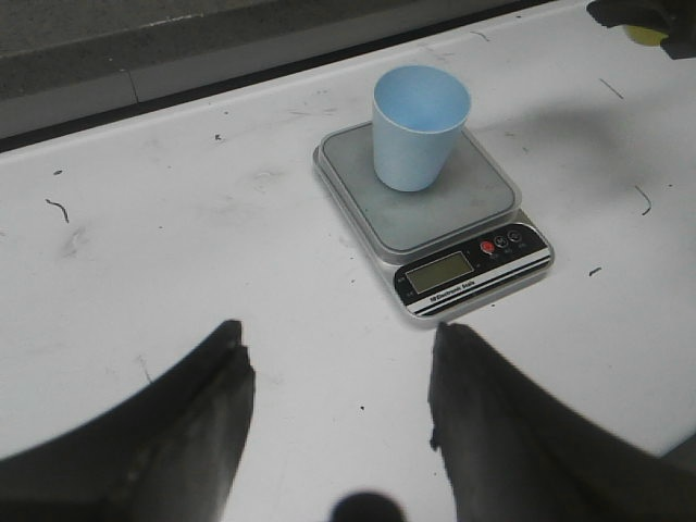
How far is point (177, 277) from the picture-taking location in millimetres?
435

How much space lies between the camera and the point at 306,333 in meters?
0.41

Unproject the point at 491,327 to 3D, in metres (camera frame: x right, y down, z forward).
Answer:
(0.114, 0.073, 0.427)

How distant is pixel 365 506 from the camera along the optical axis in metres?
0.35

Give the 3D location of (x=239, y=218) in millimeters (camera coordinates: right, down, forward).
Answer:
(-97, -17, 475)

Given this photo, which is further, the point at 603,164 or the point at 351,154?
the point at 603,164

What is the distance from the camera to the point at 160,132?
528 mm

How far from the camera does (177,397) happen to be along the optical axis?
3.35 inches

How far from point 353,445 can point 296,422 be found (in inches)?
1.69

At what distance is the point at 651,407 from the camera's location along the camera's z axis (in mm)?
399

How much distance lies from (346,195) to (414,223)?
2.49 inches

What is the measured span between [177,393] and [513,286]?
1.283ft

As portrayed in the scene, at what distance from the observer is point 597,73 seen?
630 mm

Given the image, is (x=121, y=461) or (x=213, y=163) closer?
(x=121, y=461)

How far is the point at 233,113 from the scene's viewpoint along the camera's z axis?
55.0 centimetres

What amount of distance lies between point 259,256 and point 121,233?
0.391ft

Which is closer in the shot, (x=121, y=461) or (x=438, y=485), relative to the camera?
(x=121, y=461)

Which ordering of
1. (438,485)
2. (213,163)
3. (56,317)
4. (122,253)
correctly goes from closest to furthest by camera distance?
(438,485) → (56,317) → (122,253) → (213,163)

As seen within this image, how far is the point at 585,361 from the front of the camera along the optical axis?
0.42 m

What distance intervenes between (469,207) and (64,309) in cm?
33.2

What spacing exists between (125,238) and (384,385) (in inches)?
9.77

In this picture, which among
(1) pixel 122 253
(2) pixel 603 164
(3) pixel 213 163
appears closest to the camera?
(1) pixel 122 253

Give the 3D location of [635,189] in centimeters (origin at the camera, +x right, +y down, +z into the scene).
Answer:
(28.0, -4.6, 52.6)
